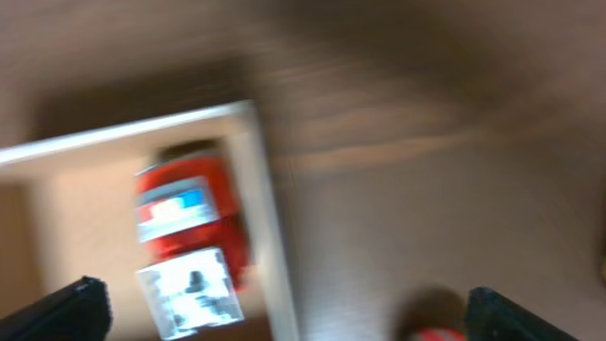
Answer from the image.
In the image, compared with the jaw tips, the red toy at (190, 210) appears higher.
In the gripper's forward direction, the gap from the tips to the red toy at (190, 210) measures 13 centimeters.
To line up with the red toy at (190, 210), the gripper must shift left.
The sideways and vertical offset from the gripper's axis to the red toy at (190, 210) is 6 centimeters left and 5 centimeters down.
